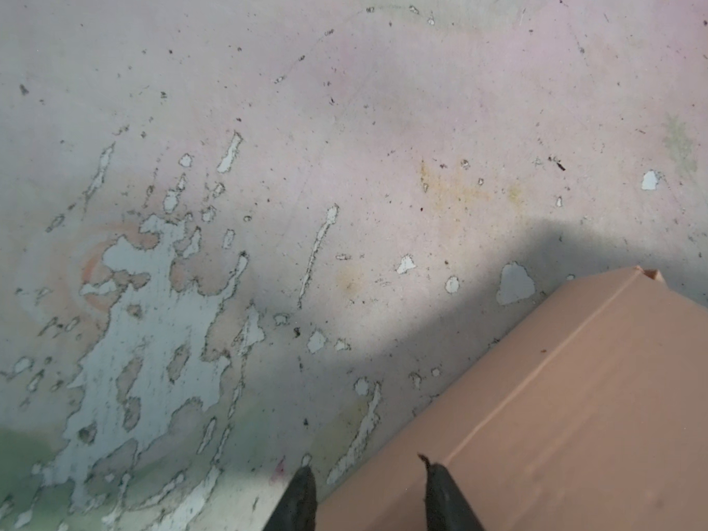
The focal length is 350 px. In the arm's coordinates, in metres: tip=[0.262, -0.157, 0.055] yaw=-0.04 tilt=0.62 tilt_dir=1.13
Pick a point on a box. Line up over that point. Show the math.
Box: pixel (632, 436)
Where the gripper would land: (340, 421)
Error right in the picture ~ 0.084 m
Error up in the picture ~ 0.002 m
Picture right, in the arm's axes = (cos(yaw), sin(yaw)) = (cos(-0.04), sin(-0.04)) = (0.999, -0.040)
Picture up, in the arm's axes = (-sin(yaw), cos(yaw)) = (0.040, 0.999)
Move = error right * picture right + error up * picture up = 0.084 * (0.999, -0.040) + 0.002 * (0.040, 0.999) = (0.084, -0.001) m
New position = tip + move = (0.262, -0.157) + (0.084, -0.001) = (0.346, -0.158) m
Distance to move = sqrt(0.084**2 + (-0.001)**2) = 0.084 m
Lined up to begin with (within 0.02 m)? 0.084 >= 0.02, so no
